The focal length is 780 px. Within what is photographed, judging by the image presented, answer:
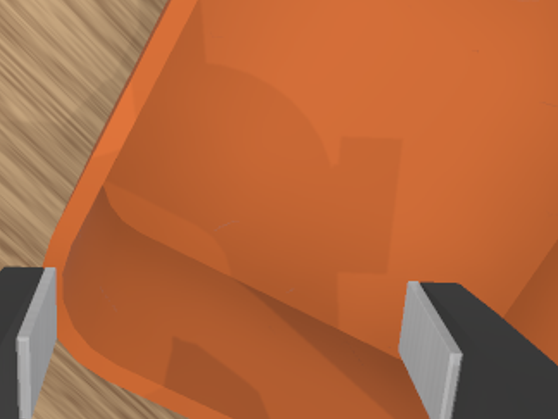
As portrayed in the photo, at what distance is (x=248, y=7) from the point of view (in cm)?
20.2

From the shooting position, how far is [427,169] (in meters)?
0.221

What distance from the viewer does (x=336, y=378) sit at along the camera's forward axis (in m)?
0.202

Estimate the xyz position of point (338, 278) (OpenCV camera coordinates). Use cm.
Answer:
(1.7, 2.0, 22.9)

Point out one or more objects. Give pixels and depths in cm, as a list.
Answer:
- bin [426,119]: 21.7 cm

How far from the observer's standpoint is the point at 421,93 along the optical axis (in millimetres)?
214

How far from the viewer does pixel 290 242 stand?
0.735 ft

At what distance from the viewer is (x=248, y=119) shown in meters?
0.211

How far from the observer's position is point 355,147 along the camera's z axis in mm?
217

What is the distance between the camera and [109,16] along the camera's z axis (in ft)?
0.660
